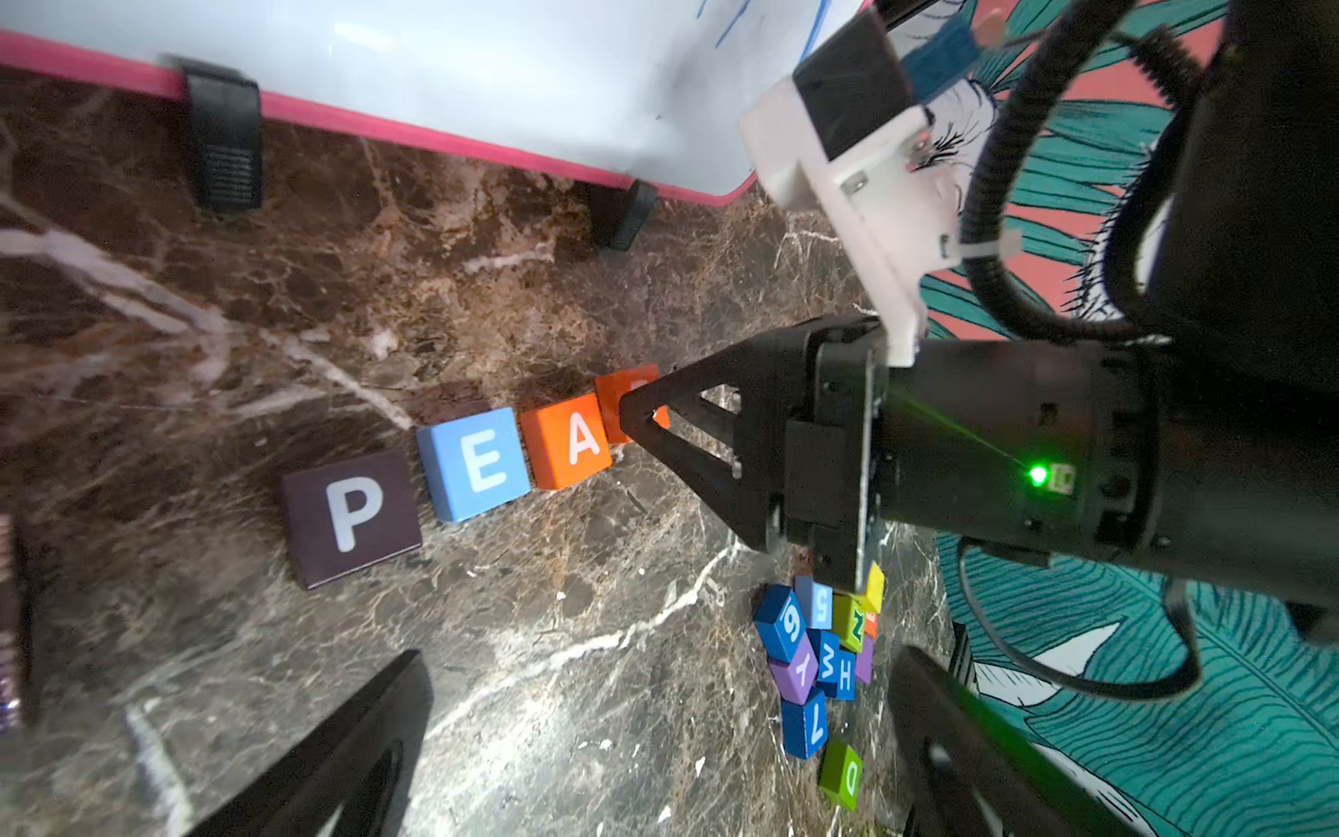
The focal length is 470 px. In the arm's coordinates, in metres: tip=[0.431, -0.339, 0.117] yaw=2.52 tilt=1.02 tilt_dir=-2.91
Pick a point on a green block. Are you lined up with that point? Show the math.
Green block: pixel (844, 768)
Going straight down, the gripper lands at: (454, 614)
Offset right in the picture ≈ 0.272 m
Offset up in the picture ≈ -0.124 m
Picture right, in the arm's axes = (cos(yaw), sin(yaw)) = (cos(2.52), sin(2.52)) = (-0.813, 0.582)
Picture up, in the arm's axes = (-sin(yaw), cos(yaw)) = (-0.582, -0.813)
Move = offset right × picture right + offset up × picture up = 0.272 × (-0.813, 0.582) + (-0.124) × (-0.582, -0.813) = (-0.149, 0.259) m
New position = tip + move = (0.431, -0.339) + (-0.149, 0.259) = (0.282, -0.080) m
Distance to move = √((-0.149)² + 0.259²) = 0.299 m
Lined up (within 0.02 m)? 0.299 ≥ 0.02, so no
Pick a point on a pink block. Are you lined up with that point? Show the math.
Pink block: pixel (797, 672)
Going straight down, the gripper lands at: (454, 614)
Offset right in the picture ≈ 0.211 m
Offset up in the picture ≈ -0.056 m
Picture right, in the arm's axes = (cos(yaw), sin(yaw)) = (cos(2.52), sin(2.52)) = (-0.813, 0.582)
Picture up, in the arm's axes = (-sin(yaw), cos(yaw)) = (-0.582, -0.813)
Move = offset right × picture right + offset up × picture up = 0.211 × (-0.813, 0.582) + (-0.056) × (-0.582, -0.813) = (-0.139, 0.168) m
New position = tip + move = (0.431, -0.339) + (-0.139, 0.168) = (0.292, -0.171) m
Distance to move = √((-0.139)² + 0.168²) = 0.218 m
Lined up (within 0.02 m)? 0.218 ≥ 0.02, so no
